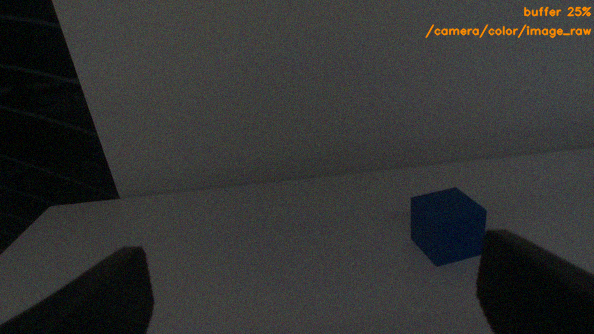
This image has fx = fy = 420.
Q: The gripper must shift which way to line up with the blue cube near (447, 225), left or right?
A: right
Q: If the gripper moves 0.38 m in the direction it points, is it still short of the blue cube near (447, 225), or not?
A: No
